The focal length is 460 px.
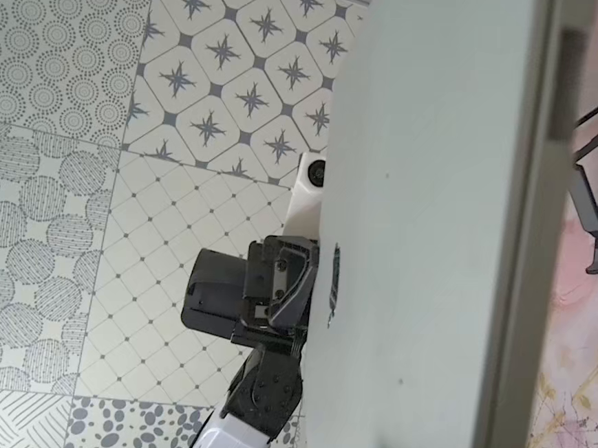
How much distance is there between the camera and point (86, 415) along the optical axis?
2.600ft

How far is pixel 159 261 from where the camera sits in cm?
78.8

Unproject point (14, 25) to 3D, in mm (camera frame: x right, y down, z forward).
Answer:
(-389, -264, 773)

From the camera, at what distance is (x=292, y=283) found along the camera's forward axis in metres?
0.37

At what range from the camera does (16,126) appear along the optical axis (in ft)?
2.54

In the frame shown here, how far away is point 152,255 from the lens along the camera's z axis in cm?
78.7

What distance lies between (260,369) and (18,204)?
50.5 centimetres

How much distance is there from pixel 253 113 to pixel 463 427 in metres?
0.77

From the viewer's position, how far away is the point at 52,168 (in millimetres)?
777

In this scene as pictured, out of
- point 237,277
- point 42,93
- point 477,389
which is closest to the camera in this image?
point 477,389

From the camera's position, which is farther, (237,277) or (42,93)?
(42,93)

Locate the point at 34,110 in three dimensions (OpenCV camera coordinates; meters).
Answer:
(-0.364, -0.151, 0.775)

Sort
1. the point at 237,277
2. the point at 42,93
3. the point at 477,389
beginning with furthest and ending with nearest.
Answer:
the point at 42,93, the point at 237,277, the point at 477,389

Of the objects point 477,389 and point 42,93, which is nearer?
point 477,389

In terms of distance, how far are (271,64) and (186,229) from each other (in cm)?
28.3

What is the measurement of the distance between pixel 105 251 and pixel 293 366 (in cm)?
44.4

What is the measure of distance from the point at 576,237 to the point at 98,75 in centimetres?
71.4

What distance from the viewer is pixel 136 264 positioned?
78.6 centimetres

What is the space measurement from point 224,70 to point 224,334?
0.46m

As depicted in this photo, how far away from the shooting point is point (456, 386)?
0.192ft

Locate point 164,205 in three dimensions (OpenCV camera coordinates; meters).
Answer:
(-0.196, -0.027, 0.786)

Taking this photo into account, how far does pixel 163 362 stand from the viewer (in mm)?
794
